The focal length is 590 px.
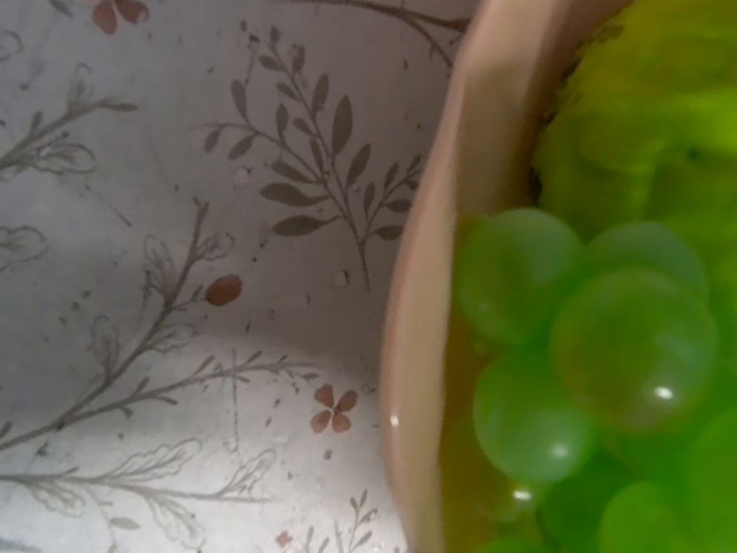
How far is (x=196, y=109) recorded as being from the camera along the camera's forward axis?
0.121 meters

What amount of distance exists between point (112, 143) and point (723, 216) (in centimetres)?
11.0

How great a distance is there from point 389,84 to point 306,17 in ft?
0.076

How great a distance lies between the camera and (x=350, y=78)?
13.5 centimetres

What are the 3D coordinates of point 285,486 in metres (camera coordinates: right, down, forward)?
(-0.020, 0.047, 0.139)

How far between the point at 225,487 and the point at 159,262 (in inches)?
1.96

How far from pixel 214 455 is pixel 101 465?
23 millimetres

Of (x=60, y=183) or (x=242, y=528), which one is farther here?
(x=242, y=528)

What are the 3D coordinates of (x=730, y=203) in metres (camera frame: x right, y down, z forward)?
(0.060, -0.011, 0.099)

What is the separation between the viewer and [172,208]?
121 mm

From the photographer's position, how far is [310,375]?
13.9 cm

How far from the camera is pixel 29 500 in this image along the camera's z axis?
114 mm

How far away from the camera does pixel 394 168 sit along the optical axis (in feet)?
0.466

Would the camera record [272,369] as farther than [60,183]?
Yes

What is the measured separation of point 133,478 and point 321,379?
4.5 centimetres

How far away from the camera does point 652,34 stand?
0.113m

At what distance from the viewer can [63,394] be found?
0.115 metres

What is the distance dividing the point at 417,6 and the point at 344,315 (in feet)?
0.225

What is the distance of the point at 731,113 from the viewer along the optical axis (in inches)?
3.99

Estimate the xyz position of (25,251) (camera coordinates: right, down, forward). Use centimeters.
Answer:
(-6.4, -0.4, 11.0)
